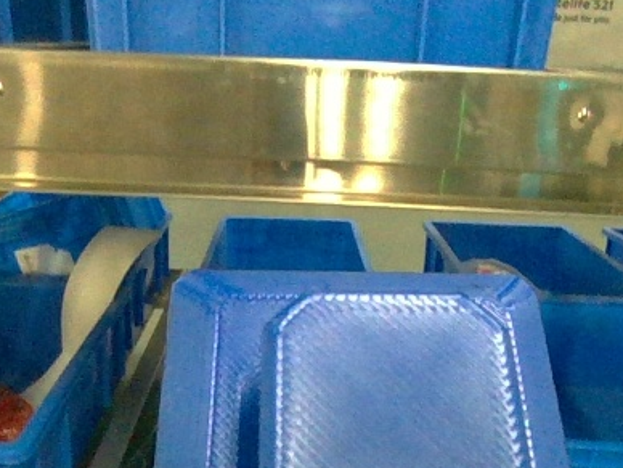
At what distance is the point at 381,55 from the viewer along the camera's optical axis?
0.466 meters

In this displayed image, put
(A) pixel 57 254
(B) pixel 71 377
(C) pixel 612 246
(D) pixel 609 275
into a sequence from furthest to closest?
(C) pixel 612 246 → (D) pixel 609 275 → (A) pixel 57 254 → (B) pixel 71 377

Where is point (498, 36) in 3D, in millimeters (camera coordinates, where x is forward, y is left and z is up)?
(465, -127, 134)

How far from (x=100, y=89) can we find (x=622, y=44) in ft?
3.164

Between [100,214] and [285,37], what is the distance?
757 mm

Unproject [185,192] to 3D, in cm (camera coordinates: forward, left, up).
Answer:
(47.3, 9.2, 3.0)

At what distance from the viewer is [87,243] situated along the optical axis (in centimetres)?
112.4

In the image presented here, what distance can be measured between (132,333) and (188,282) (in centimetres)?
116.6

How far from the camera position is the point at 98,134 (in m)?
0.459

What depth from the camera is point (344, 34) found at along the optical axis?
1.510 feet

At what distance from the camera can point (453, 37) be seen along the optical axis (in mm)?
464

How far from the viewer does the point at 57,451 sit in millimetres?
758

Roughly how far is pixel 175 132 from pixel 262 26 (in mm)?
93

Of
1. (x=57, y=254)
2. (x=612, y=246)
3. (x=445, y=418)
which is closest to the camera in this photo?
(x=445, y=418)

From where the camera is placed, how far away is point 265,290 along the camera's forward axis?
0.225 feet

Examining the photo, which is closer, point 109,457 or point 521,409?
point 521,409

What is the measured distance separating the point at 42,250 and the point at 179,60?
78.5 centimetres

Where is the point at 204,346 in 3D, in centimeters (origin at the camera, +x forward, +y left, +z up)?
(6.6, 1.1, -1.2)

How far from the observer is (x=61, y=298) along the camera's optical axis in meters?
1.083

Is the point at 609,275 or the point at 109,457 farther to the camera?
the point at 609,275

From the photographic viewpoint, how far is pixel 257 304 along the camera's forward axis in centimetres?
6.8
